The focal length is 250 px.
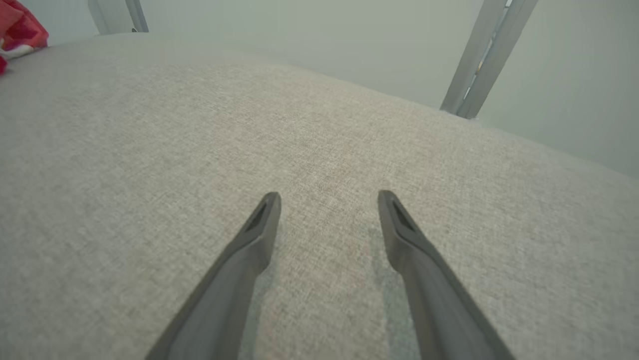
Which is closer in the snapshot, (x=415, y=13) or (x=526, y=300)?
(x=526, y=300)

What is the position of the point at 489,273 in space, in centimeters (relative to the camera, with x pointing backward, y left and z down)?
(-10.2, -7.4, 4.0)

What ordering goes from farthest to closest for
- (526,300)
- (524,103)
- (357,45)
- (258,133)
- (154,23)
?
(154,23), (357,45), (524,103), (258,133), (526,300)

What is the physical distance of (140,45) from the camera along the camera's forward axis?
12.85 inches

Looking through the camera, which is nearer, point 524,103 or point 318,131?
point 318,131

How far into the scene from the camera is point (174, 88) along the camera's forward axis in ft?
0.71

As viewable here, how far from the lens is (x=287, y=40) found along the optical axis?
0.60 m

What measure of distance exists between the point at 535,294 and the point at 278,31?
0.67 m

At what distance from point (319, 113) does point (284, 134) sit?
0.144 feet

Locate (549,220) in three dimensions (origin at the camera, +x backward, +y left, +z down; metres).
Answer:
(-0.128, -0.127, 0.022)

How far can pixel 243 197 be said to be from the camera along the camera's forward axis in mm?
125

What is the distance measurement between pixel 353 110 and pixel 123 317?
7.57 inches

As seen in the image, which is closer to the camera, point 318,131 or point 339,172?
point 339,172

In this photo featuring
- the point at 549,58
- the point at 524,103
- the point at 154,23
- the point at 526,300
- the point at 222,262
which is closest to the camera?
the point at 222,262

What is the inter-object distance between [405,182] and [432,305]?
89 millimetres

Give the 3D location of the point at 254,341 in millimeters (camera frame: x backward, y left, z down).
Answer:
(-81, 21, 54)

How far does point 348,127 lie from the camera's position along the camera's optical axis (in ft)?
0.60

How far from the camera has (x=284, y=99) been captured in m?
0.21

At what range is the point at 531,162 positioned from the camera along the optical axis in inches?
6.83

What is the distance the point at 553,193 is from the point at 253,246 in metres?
0.18

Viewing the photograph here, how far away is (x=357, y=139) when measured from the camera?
171mm

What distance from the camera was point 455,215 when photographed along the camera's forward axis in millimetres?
125

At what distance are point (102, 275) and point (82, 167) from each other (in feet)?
0.27
